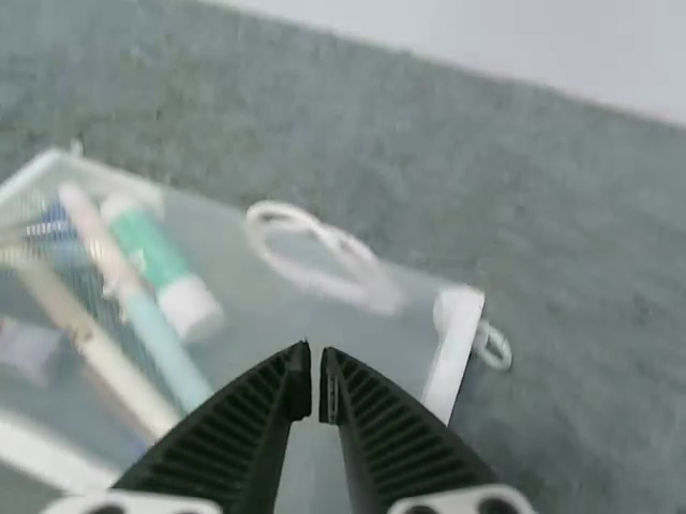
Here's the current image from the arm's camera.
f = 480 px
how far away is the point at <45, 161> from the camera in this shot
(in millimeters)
259 mm
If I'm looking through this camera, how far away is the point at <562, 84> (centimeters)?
39.8 cm
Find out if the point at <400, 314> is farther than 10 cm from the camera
Yep
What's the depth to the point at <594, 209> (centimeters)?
31.2 cm
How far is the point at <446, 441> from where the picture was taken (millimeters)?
89 mm
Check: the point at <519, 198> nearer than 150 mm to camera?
Nope
